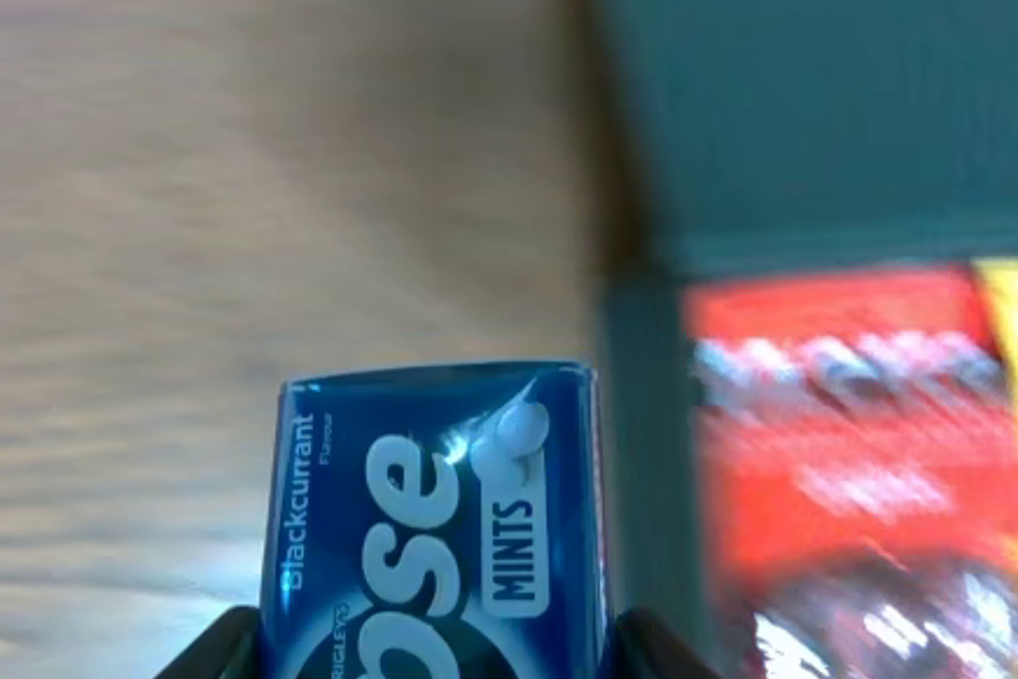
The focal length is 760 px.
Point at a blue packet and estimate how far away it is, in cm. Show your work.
Position in the image: (433, 607)
Endpoints: (265, 579), (603, 579)
Span in pixels = 603 - 265 = 338 px
True span ≈ 3.6 cm
Distance from the camera = focal length · true span / span in pixels = 760 · 3.6 / 338 = 8.1 cm
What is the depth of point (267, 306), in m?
0.237
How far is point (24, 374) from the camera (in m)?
0.237
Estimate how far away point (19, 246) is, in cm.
23.6
